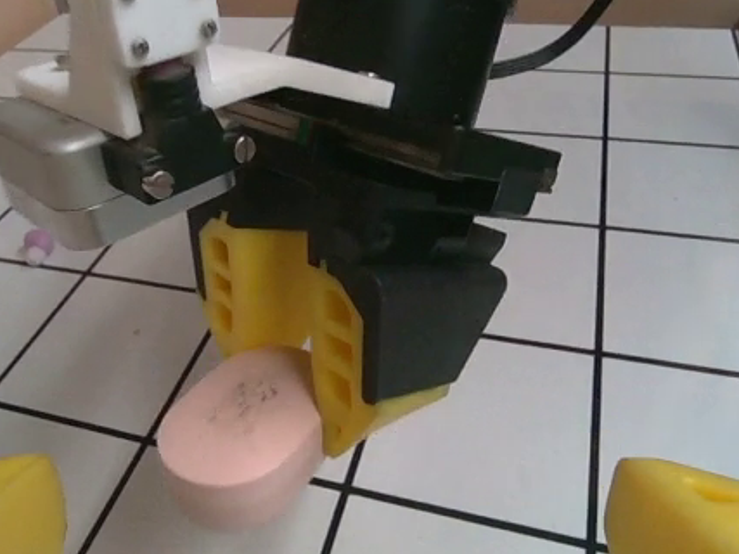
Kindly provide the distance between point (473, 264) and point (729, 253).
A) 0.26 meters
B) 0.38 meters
A) 0.26 meters
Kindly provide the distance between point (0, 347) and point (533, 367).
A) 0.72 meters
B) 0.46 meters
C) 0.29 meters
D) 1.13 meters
C) 0.29 meters
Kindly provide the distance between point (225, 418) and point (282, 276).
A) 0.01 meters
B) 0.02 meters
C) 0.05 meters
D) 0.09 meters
C) 0.05 meters
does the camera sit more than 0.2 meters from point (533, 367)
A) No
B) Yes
B) Yes
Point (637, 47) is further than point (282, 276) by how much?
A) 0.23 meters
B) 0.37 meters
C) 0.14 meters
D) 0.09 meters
B) 0.37 meters
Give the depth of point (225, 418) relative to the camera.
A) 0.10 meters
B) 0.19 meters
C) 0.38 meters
B) 0.19 meters
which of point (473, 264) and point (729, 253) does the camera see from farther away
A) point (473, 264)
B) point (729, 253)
B) point (729, 253)
